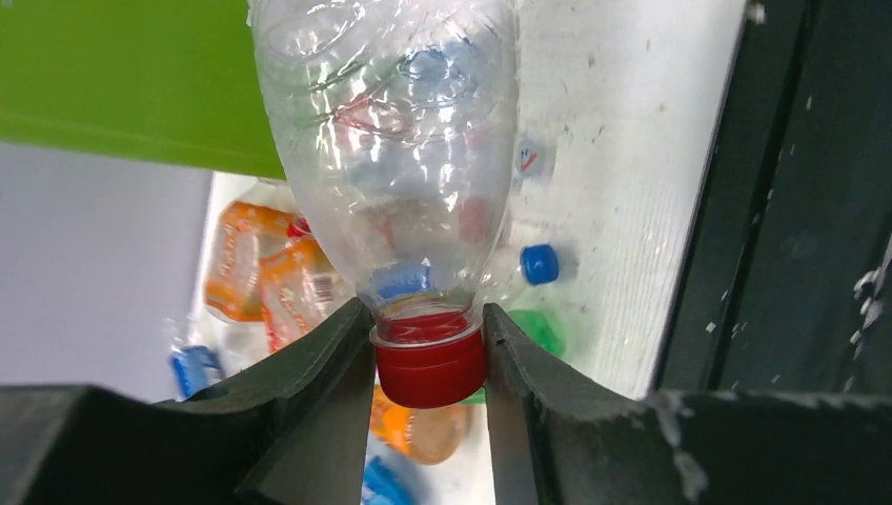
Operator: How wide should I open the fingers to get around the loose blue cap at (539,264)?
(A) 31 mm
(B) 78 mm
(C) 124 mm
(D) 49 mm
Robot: A
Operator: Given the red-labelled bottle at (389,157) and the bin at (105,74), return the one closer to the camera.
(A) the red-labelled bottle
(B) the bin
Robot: A
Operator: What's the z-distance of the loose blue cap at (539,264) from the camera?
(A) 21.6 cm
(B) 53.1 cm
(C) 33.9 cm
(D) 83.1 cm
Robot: C
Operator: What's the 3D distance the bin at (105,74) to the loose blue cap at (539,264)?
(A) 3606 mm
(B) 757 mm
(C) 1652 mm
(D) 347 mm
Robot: D
